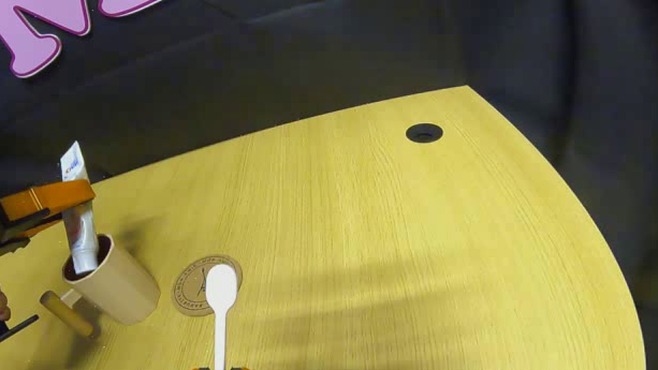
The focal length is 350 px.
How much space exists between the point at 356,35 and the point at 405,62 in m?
0.097

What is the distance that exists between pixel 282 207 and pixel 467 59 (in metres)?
0.442

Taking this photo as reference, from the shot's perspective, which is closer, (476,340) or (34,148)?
(476,340)

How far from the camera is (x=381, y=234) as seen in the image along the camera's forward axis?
36.6 cm

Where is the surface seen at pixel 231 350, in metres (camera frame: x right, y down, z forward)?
(-0.083, 0.178, 0.283)

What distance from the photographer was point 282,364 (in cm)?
26.4

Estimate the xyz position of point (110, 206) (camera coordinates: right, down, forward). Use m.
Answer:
(-0.407, 0.040, 0.550)

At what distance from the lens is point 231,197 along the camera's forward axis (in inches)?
18.76

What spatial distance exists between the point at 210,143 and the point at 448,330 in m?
0.525

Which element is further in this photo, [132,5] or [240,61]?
[240,61]

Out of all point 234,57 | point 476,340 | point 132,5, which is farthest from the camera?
point 234,57

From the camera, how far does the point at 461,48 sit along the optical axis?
52.8 centimetres

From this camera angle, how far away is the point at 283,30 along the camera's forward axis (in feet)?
1.568

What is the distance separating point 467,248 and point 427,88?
36.7cm

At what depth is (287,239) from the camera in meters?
0.389

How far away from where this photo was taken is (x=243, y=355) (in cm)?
27.7

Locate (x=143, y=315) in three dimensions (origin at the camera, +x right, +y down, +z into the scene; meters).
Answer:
(-0.206, 0.173, 0.326)

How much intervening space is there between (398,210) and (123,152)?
1.701 ft

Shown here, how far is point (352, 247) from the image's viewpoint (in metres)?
0.361

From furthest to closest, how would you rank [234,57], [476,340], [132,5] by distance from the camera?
[234,57], [132,5], [476,340]

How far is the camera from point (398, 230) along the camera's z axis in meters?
0.365

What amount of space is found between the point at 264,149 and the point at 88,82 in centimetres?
33.2

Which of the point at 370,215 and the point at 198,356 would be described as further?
the point at 370,215
